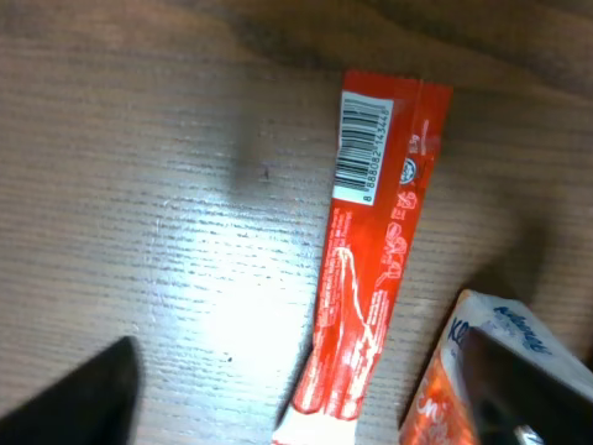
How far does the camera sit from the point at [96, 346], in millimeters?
About 161mm.
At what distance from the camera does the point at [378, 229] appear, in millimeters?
About 136mm.
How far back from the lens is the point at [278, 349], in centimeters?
About 16cm.
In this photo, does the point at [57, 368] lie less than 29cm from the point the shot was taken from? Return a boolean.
True
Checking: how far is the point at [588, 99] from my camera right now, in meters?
About 0.12m.
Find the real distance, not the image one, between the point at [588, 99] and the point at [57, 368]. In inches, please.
About 9in.
